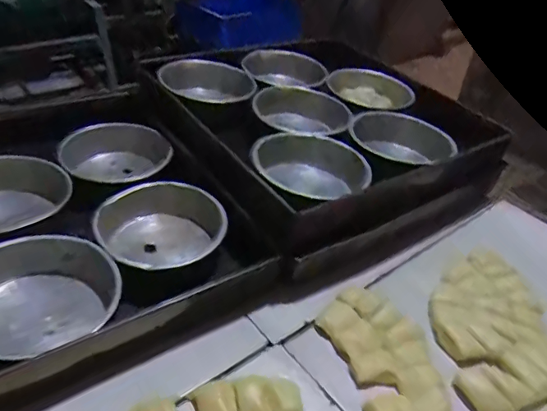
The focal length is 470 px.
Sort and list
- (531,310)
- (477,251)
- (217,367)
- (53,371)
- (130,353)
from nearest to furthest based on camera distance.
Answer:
1. (53,371)
2. (130,353)
3. (217,367)
4. (531,310)
5. (477,251)

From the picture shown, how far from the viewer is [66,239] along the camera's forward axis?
53.2cm

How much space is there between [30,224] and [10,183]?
0.575 ft

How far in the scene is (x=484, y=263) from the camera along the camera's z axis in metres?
0.659

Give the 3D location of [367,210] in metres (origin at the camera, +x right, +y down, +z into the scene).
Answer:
(0.116, 0.007, 0.580)

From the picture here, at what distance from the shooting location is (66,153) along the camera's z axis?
0.721 metres

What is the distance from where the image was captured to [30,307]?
51.2cm

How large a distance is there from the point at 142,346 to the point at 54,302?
0.126m

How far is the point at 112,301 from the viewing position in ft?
1.574

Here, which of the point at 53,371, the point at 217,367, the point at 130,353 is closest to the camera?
the point at 53,371

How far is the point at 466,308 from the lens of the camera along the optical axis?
566 millimetres

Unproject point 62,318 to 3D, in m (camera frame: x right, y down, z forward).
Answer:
(-0.229, 0.122, 0.506)

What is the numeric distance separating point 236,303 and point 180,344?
7.4 centimetres

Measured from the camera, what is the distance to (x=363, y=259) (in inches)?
25.12

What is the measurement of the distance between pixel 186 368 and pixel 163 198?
0.237 metres

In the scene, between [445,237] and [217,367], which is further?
[445,237]

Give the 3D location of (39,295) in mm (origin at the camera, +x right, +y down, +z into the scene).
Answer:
(-263, 101, 527)

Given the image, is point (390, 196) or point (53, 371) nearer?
point (53, 371)

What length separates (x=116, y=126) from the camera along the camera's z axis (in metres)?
0.758

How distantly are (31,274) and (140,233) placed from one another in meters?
0.142

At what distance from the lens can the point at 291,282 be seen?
0.551m

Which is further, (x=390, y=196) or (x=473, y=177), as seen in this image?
(x=473, y=177)

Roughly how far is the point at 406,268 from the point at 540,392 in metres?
0.210
